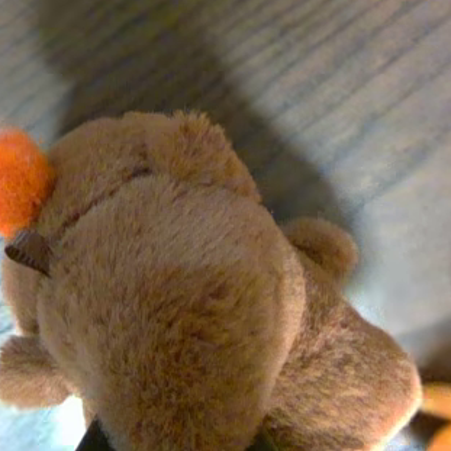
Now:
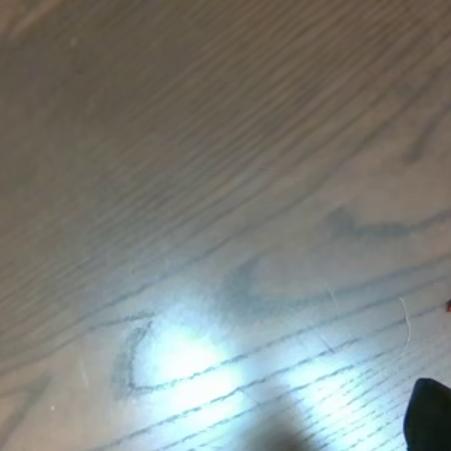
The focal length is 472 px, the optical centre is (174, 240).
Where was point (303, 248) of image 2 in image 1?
hidden
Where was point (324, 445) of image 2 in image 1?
out of view
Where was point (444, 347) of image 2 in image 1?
out of view
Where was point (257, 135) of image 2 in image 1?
hidden
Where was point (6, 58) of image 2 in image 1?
out of view
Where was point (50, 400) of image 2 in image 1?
out of view
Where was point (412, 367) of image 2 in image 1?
out of view
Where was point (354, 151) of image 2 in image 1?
hidden
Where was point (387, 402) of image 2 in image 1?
out of view
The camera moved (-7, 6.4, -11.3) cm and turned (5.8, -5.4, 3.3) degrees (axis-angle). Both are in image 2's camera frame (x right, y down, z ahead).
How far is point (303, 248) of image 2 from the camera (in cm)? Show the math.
In image 1: hidden, so can't triangulate
Depth ≈ 27.8 cm
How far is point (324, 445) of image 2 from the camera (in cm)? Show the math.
In image 1: out of view, so can't triangulate
Depth ≈ 31.1 cm
